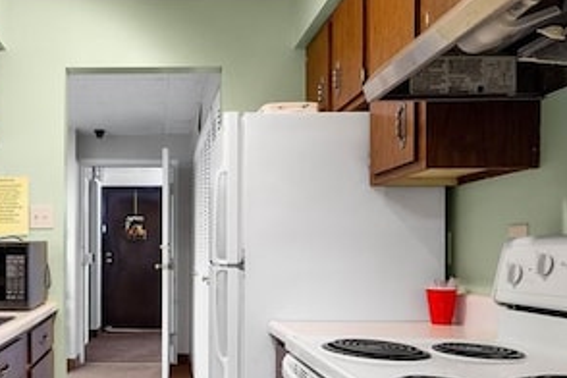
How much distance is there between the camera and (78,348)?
186 inches

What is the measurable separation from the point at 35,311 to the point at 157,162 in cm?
342

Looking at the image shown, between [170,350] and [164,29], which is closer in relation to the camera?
[164,29]

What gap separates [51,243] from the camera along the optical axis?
97.3 inches

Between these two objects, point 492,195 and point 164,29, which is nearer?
point 492,195

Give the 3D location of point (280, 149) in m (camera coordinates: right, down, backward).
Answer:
(-0.03, -0.14, -1.99)

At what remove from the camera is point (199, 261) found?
4187mm

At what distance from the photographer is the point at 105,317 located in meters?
7.19

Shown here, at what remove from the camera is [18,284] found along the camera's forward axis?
2.15m

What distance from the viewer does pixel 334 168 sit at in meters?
2.05

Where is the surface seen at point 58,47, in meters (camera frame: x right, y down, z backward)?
(-1.10, -0.70, -2.56)

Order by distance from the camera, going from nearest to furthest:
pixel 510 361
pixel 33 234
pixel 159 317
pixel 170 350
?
pixel 510 361 < pixel 33 234 < pixel 170 350 < pixel 159 317

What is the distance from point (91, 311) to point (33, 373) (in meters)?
4.57

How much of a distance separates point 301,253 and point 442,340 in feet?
1.72

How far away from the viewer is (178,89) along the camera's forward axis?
4136 mm

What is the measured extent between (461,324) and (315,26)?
1406mm

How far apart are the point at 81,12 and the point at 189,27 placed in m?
0.53

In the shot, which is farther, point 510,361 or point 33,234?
point 33,234

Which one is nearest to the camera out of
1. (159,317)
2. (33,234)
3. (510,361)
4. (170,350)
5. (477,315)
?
(510,361)

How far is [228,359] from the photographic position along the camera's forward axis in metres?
1.97

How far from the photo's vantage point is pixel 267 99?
277cm

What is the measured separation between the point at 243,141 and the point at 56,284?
4.13ft

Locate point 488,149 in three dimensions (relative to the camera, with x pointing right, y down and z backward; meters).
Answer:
(0.55, -0.10, -1.74)
